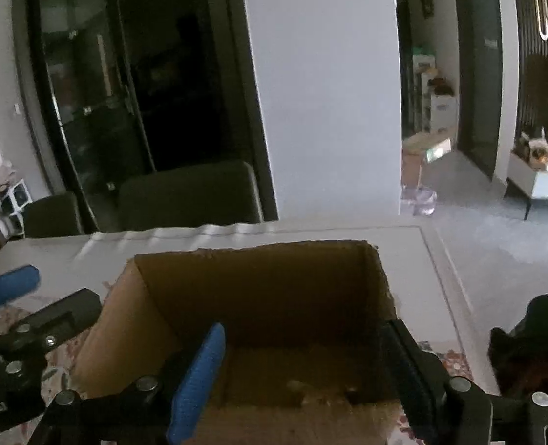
depth excess of the spot at pixel (495, 229) over the spot at pixel (99, 238):
0.88 m
the spot at pixel (266, 218) depth value:
1.52 m
the spot at pixel (52, 150) depth estimate:
1.61 m
point-to-point distance the spot at pixel (52, 150)–the spot at pixel (495, 229):
3.01 m
greater camera distance (the spot at pixel (335, 46), the spot at pixel (517, 186)):
The spot at pixel (517, 186)
the spot at pixel (518, 81) range from camera:
1.45 m
